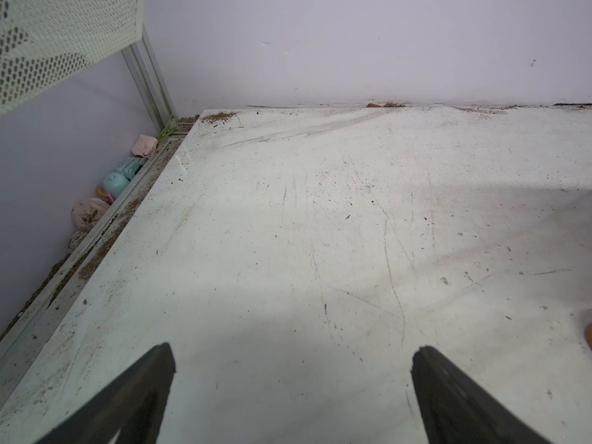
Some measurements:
Prompt: Camera-to-point 105,117 range? (Unit: inches) Number only.
Response: 13.3

Prompt: How far back is point 115,171 relative to point 367,191, as seen by the camera? (Unit: inches) Number only.
Response: 3.4

Prompt: Which sits closer to the camera, point 361,298 or point 363,70, in this frame?
Response: point 361,298

Prompt: Report the depth value at point 424,101. (Unit: inches) Number only.
Response: 15.0

Prompt: Checking: how far is point 24,61 from my camera right now? (Unit: inches) Number only.
Response: 5.6

